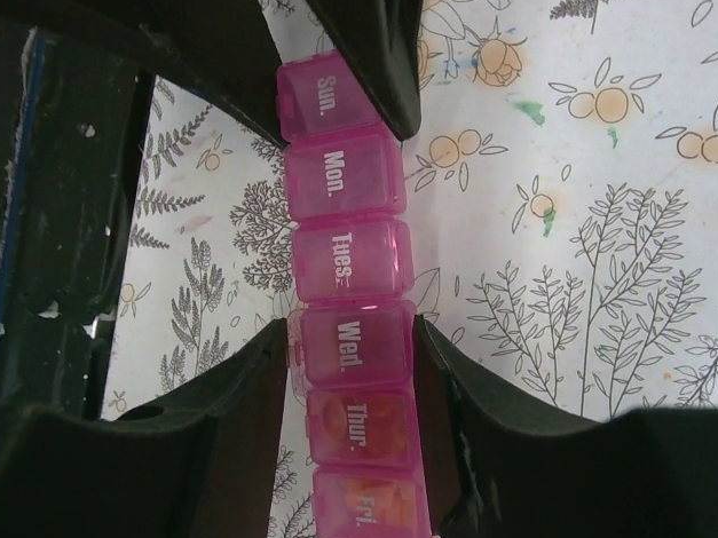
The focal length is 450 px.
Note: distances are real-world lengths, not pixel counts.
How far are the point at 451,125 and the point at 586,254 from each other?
0.070m

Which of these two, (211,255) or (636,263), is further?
(211,255)

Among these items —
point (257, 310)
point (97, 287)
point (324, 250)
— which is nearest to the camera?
point (324, 250)

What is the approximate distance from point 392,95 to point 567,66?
8.0 cm

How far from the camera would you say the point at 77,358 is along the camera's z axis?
0.713ft

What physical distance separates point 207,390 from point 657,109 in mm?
171

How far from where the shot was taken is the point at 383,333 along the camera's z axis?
150mm

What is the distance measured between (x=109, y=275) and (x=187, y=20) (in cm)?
13.8

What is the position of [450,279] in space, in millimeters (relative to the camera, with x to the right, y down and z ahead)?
(35, 4, 172)

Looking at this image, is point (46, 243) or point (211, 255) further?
point (46, 243)

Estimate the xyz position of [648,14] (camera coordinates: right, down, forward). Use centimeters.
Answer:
(10.3, -9.1, 16.0)

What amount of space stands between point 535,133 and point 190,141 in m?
0.147

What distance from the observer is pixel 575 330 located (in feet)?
0.524

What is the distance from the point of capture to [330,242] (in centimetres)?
15.4

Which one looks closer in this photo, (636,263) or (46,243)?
(636,263)

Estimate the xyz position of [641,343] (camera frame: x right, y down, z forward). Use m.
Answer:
(0.098, 0.026, 0.154)

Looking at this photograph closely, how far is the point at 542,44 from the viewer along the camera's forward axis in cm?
16.8

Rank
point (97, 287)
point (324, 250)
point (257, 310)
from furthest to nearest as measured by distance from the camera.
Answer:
point (97, 287)
point (257, 310)
point (324, 250)

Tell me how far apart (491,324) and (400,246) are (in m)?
0.047

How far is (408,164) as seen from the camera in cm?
17.8

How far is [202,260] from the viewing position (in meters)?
0.199

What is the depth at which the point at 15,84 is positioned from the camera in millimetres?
234

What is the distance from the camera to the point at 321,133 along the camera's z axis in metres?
0.154
